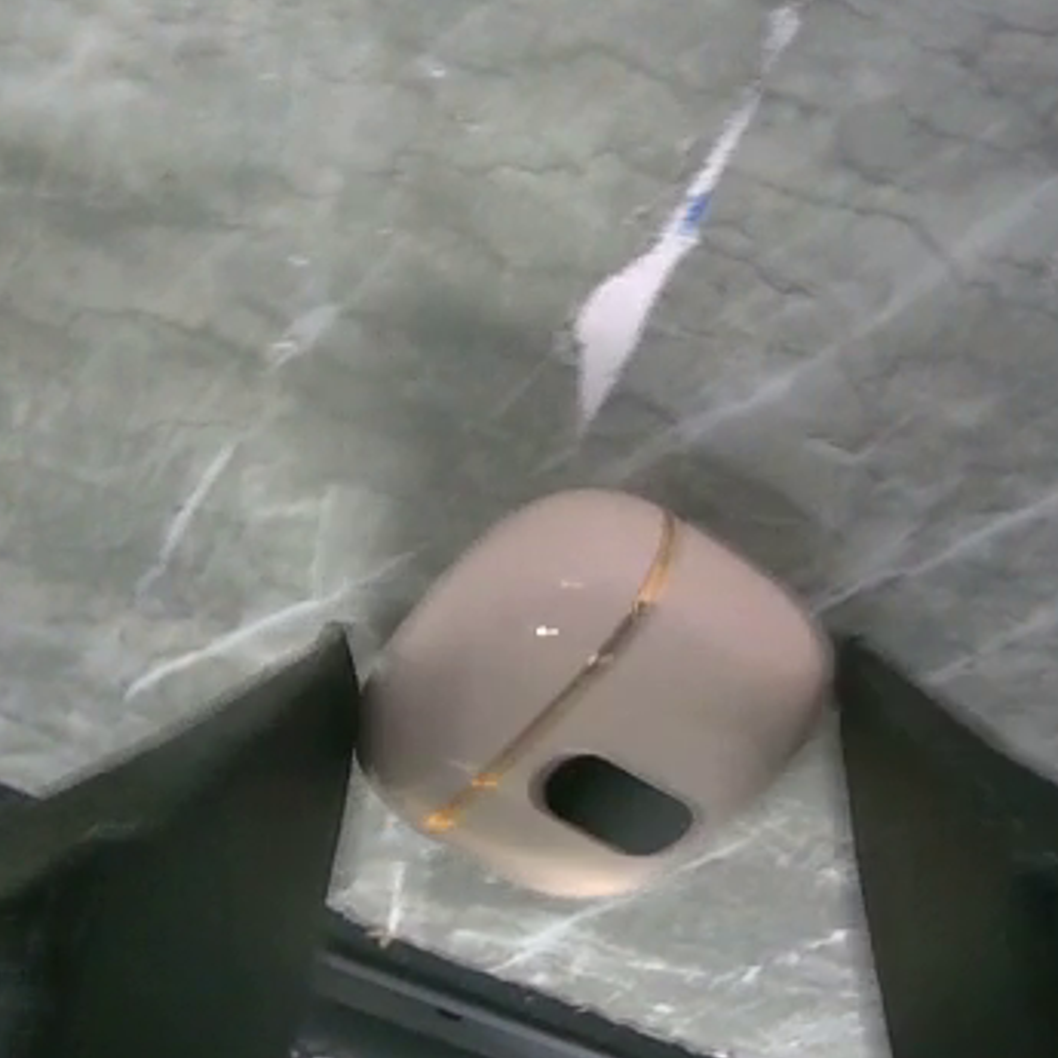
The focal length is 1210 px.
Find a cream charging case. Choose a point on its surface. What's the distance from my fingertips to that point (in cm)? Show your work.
Where the fingertips would meet: pixel (592, 671), depth ≈ 14.9 cm
Cream charging case: pixel (602, 682), depth ≈ 12.3 cm
Forward = object depth − fingertip depth = 12.3 − 14.9 = -2.6 cm
Right of the fingertips ≈ 0.2 cm
Down from the fingertips ≈ -0.2 cm
Straight-line distance = √(forward² + right² + down²) = √((-2.6)² + 0.2² + (-0.2)²) = 2.6 cm
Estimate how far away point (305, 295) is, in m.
0.13
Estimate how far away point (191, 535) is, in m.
0.15
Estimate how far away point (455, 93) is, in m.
0.12
